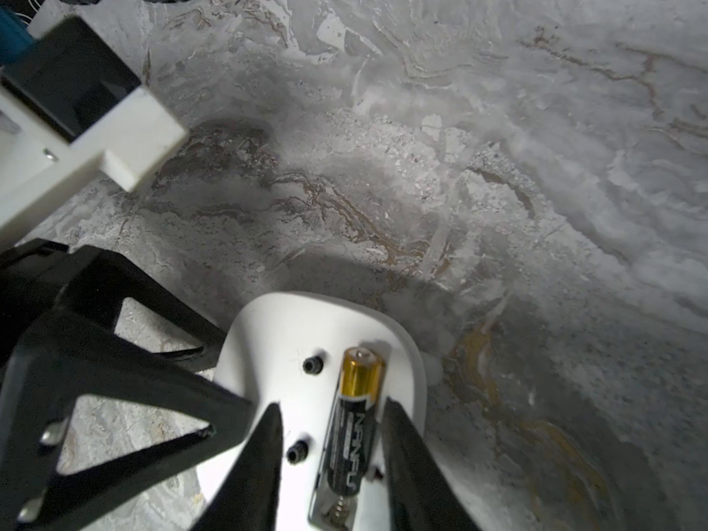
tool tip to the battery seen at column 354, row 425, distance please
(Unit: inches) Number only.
0.7
